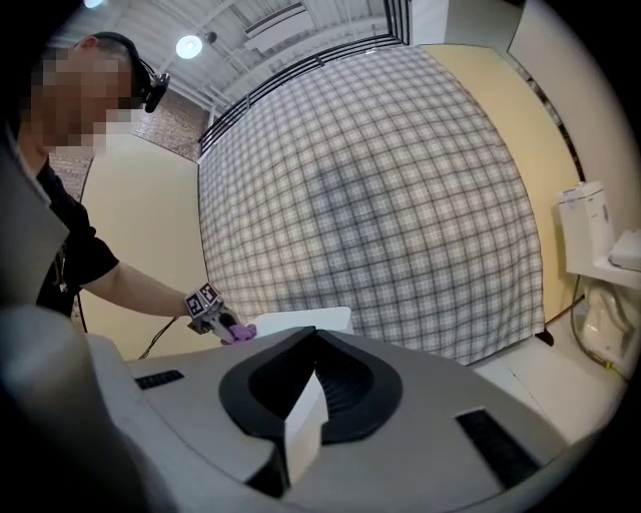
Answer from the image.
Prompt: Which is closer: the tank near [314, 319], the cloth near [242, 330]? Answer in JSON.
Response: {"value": "cloth"}

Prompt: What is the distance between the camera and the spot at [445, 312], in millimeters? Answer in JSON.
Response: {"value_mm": 460}

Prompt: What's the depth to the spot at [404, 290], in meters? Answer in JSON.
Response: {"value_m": 0.516}

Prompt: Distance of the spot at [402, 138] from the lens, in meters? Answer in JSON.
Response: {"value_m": 0.485}

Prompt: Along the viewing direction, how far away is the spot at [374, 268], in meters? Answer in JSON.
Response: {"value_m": 0.552}

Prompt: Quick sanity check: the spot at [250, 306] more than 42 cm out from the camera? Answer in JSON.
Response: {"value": true}

